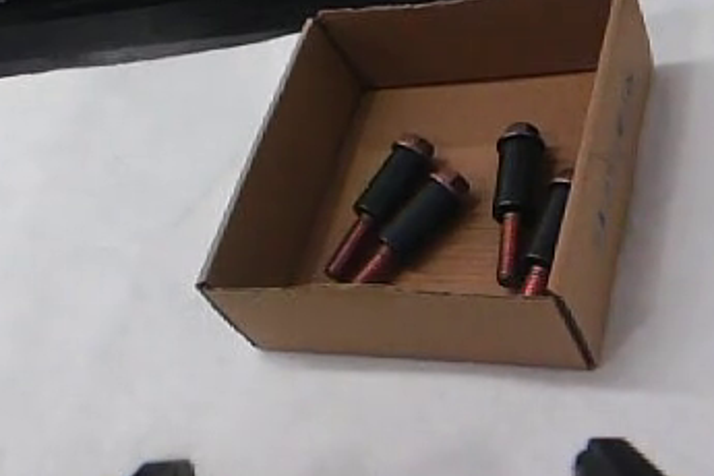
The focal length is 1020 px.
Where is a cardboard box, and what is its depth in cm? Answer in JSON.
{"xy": [590, 218], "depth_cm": 35.3}
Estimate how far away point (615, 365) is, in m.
0.353
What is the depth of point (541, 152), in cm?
40.8
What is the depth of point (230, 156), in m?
0.507
